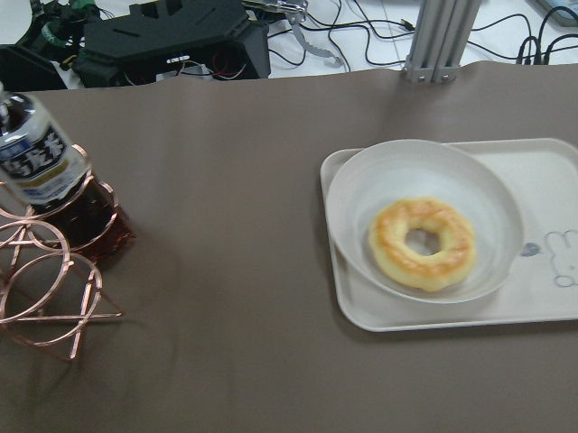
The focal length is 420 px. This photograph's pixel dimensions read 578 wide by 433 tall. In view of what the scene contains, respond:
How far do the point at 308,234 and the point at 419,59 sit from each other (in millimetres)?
280

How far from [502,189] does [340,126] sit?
0.679 feet

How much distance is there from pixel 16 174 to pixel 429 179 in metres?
0.41

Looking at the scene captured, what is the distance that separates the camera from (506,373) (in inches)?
14.86

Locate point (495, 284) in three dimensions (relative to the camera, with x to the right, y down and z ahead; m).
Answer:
(0.205, 0.065, 0.418)

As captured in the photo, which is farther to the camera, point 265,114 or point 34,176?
point 265,114

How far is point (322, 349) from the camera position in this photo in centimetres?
39.2

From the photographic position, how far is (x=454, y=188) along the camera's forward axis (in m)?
0.47

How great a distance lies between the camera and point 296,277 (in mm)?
430

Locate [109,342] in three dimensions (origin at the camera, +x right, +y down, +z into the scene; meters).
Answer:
(-0.172, 0.118, 0.402)

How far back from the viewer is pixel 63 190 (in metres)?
0.36

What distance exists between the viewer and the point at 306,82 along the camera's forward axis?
1.917 feet

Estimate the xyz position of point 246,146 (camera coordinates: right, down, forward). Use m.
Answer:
(-0.054, -0.091, 0.526)

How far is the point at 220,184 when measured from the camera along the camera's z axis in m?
0.50

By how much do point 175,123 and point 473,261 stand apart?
0.40 meters

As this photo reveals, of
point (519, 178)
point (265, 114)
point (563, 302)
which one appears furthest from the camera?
point (265, 114)

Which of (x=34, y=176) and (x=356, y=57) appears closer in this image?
(x=34, y=176)

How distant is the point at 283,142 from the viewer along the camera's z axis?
1.731 feet

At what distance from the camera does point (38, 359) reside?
39.5 cm

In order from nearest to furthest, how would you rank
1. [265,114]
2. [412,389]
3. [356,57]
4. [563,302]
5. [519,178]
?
[412,389] < [563,302] < [519,178] < [265,114] < [356,57]

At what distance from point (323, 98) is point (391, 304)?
297mm

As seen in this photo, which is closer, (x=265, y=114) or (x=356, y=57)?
(x=265, y=114)

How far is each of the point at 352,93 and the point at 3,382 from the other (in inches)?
20.11
